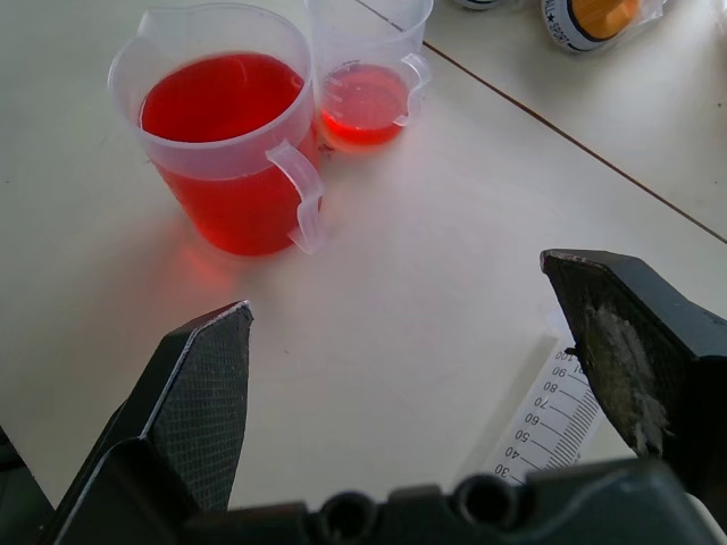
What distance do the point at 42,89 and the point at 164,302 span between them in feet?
0.63

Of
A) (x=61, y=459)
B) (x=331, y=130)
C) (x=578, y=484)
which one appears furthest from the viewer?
(x=331, y=130)

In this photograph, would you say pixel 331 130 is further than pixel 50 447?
Yes

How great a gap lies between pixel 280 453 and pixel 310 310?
0.08 m

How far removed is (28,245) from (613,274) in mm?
299

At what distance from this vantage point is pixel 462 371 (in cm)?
24.5

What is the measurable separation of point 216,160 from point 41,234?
0.491ft

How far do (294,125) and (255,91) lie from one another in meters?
0.06

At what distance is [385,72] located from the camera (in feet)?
0.85

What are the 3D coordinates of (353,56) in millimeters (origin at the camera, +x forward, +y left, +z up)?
(253, 2, 121)

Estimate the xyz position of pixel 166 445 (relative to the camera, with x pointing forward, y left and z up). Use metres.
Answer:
(0.063, 0.027, -0.025)

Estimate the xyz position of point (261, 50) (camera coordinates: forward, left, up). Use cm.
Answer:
(22.9, 4.9, 11.2)

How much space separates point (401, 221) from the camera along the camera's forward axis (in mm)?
283

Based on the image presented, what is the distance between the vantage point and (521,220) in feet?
0.95

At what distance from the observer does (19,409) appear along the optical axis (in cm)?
22.4

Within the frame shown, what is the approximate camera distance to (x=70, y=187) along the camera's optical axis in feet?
0.92

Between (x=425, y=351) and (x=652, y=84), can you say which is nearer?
(x=425, y=351)

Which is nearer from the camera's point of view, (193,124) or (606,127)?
(193,124)

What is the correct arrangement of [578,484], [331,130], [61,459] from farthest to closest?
[331,130] → [61,459] → [578,484]

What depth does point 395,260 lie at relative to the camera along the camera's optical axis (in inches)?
10.66

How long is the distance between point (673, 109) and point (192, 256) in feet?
1.19

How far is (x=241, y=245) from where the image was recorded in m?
0.26

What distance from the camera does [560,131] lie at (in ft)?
1.05
